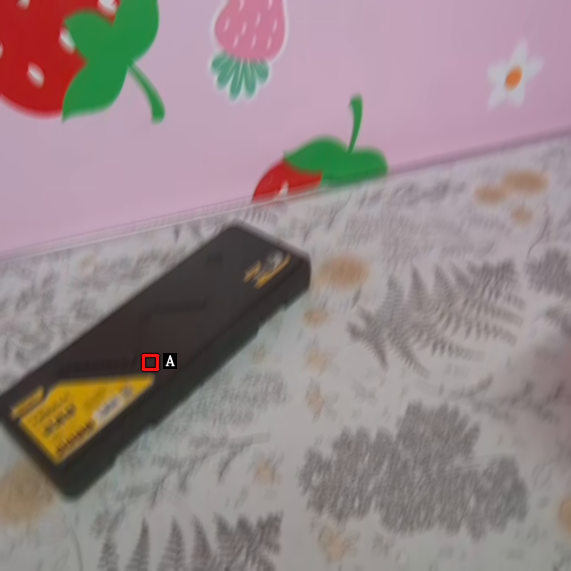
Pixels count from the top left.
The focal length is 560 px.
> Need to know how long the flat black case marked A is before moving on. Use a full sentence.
Measured end to end, the flat black case marked A is approximately 24 centimetres.
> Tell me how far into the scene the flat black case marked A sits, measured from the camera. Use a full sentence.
The estimated depth of the flat black case marked A from the camera is 39 centimetres.
